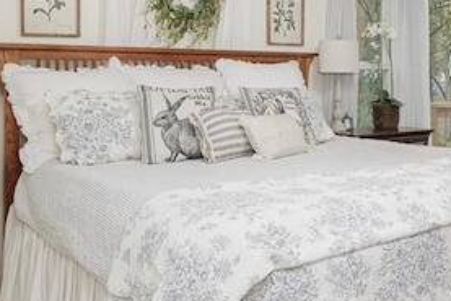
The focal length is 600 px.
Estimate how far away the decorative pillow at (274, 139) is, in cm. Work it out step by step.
Endpoints: (239, 117), (309, 149)
Real span ≈ 38.9 cm
Span in the image = sqrt((309 - 239)^2 + (149 - 117)^2) = 77 px
Distance from the camera = focal length * real span / span in the image = 600 * 38.9 / 77 = 303.1 cm
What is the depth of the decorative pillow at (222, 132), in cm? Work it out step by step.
Endpoints: (191, 114), (249, 114)
Real span ≈ 29.1 cm
Span in the image = 249 - 191 = 58 px
Distance from the camera = focal length * real span / span in the image = 600 * 29.1 / 58 = 301.0 cm
